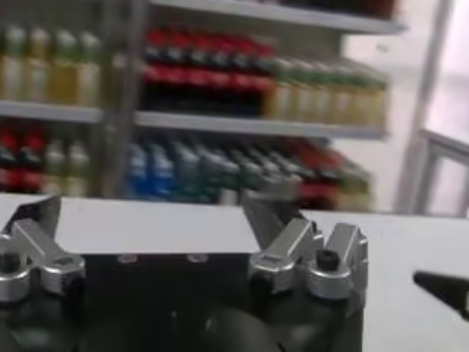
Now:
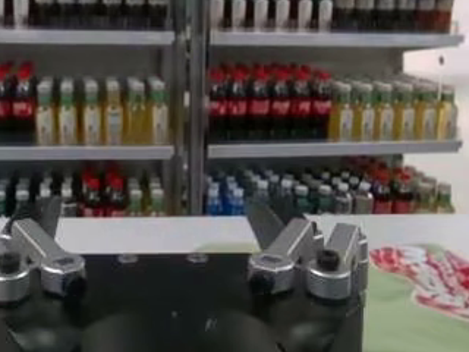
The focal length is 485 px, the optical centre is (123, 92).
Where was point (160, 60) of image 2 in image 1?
[96, 14]
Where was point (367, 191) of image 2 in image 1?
[294, 173]
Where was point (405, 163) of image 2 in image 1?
[332, 147]
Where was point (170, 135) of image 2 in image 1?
[99, 97]
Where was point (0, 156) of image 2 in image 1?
out of view
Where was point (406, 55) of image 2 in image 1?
[348, 38]
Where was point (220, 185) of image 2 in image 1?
[148, 155]
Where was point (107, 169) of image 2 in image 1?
[29, 128]
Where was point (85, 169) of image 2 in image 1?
[4, 126]
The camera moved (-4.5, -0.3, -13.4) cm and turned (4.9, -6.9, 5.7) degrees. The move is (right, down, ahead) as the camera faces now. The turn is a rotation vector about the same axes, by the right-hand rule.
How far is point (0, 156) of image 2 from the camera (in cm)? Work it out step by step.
In image 1: out of view, so can't triangulate
Depth ~ 148.2 cm
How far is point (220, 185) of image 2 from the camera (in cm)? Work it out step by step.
In image 1: (148, 155)
Lens distortion: small
With the camera's turn undone = (148, 155) rotated by (-4.9, 6.9, -5.7) degrees = (216, 193)
Disparity in y = 193 - 185 = 8 px, too small to triangulate
Depth ~ 170.1 cm
